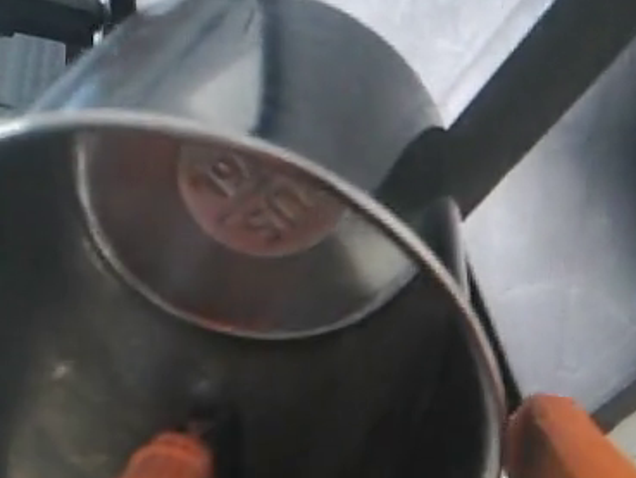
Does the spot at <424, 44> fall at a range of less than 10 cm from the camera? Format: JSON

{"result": false}

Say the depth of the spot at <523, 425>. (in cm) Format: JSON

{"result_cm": 11.3}

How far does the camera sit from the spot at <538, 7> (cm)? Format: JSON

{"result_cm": 16.7}

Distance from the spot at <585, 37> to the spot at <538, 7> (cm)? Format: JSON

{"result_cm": 1.1}

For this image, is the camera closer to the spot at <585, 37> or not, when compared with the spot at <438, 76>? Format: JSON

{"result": true}

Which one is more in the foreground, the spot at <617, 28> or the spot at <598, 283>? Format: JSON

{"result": "spot at <617, 28>"}

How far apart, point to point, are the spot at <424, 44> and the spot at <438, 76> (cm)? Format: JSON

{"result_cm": 1.5}

